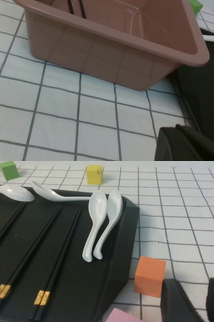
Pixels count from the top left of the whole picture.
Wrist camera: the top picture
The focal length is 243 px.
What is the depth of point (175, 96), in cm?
34.7
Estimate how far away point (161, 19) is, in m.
0.393
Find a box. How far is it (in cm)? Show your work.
Pixel: (95, 54)
Opposite edges: (28, 37), (203, 37)
Size in the image = 203 − 28 = 175 px
Real size ≈ 21.0 cm
Depth = focal length × real size ÷ size in the image = 243 × 21.0 ÷ 175 = 29.2 cm
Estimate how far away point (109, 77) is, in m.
0.313
